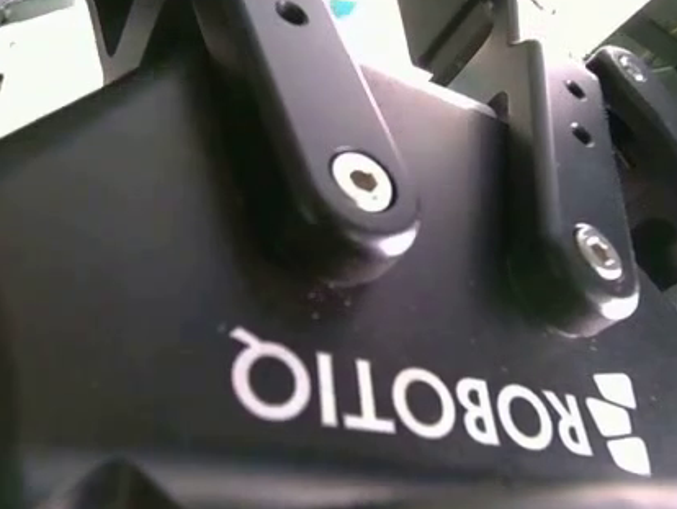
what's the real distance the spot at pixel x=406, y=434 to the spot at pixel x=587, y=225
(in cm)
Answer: Around 4.3 centimeters.
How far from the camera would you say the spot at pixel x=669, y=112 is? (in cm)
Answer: Around 13.2 centimeters.
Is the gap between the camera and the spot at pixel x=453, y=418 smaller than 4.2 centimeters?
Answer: No.
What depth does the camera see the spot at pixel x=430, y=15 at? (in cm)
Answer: Around 15.4 centimeters.
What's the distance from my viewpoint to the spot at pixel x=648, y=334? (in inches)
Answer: Around 3.9 inches.
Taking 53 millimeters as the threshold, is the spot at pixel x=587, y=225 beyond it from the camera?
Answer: Yes.
